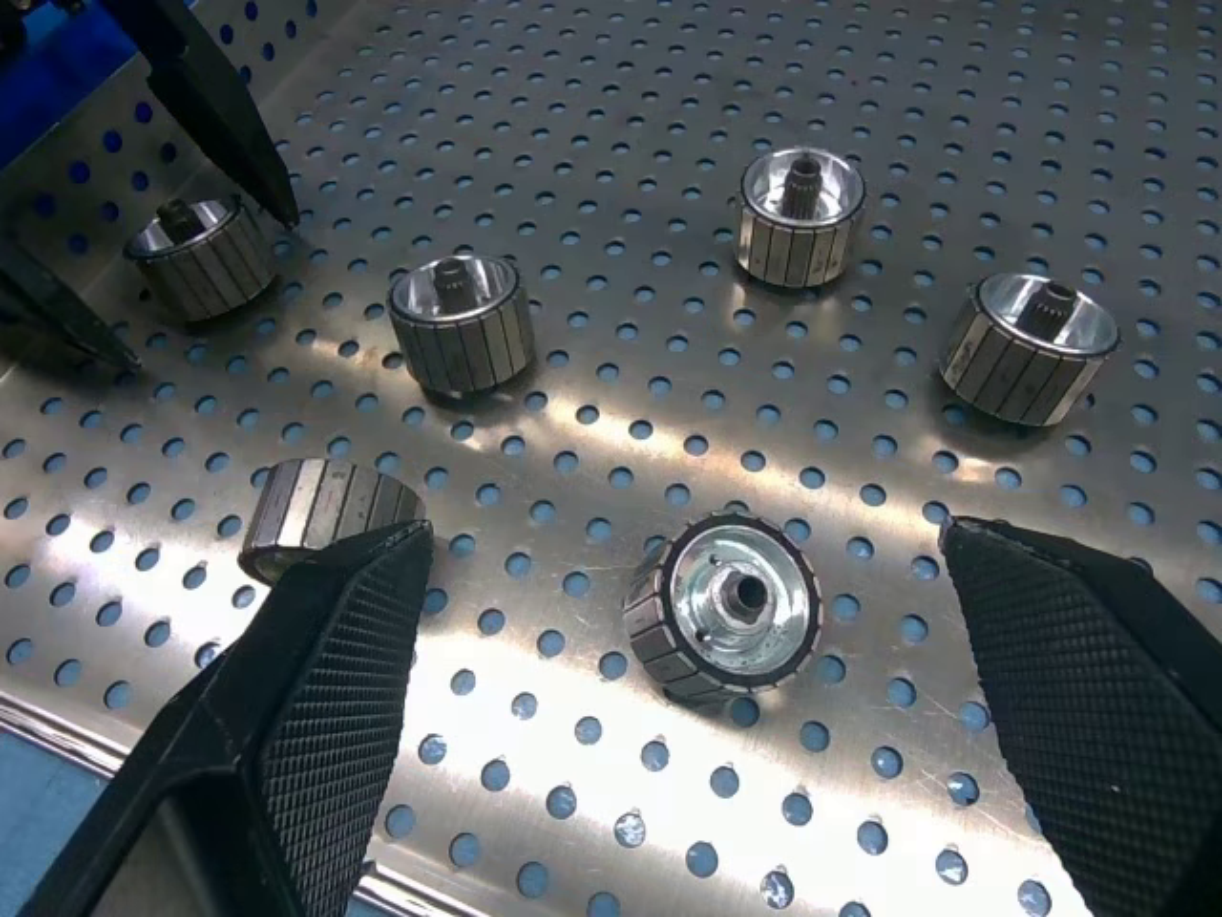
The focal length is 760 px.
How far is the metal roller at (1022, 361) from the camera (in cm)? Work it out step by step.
Actual size ≈ 3.8 cm
Endpoints: (995, 416), (1061, 284)
Size in the image = √((1061 − 995)² + (416 − 284)²) = 148 px
Distance = focal length × actual size ÷ size in the image = 760 × 3.8 ÷ 148 = 19.5 cm
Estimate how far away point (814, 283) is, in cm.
23.2
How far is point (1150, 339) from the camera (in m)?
0.225
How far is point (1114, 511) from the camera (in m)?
0.198
